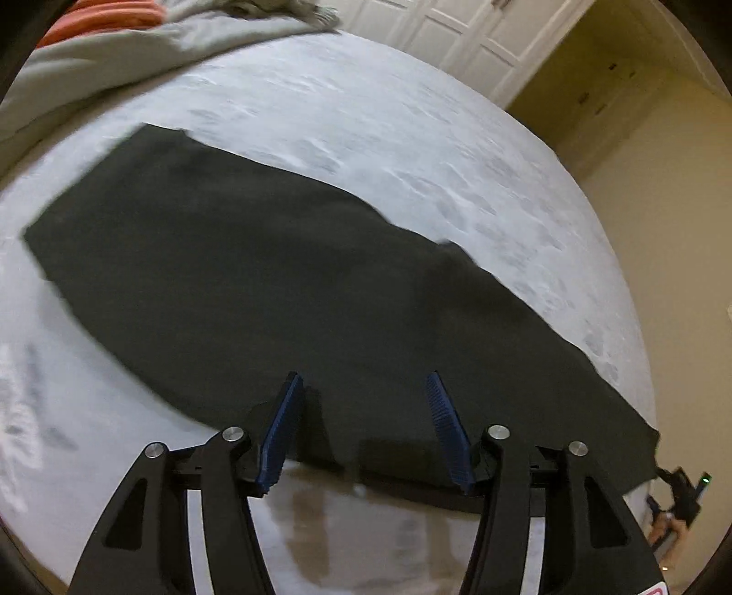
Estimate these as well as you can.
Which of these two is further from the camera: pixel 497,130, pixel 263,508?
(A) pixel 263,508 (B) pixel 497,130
(B)

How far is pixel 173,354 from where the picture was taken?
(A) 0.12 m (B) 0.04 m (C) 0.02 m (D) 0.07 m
(A)

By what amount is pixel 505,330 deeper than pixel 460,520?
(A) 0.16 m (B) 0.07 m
(B)

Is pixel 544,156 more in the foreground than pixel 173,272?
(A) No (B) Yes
(A)

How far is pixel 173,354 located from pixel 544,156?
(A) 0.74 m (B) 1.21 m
(B)

